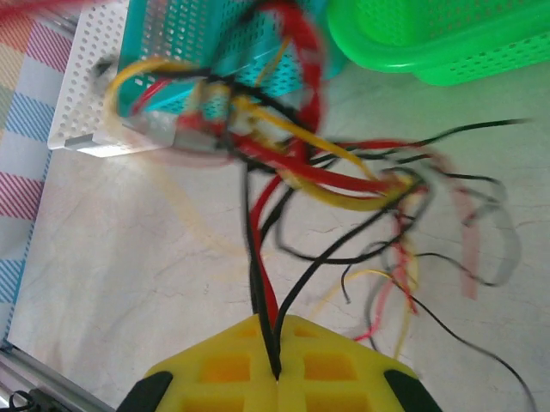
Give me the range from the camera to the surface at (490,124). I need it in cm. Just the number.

24.4

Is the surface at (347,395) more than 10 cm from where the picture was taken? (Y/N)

N

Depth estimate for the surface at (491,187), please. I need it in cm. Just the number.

23.5

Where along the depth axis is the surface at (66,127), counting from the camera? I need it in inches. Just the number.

20.8

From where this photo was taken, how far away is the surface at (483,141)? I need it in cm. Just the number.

24.4

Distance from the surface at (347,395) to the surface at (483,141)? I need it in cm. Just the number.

24.8

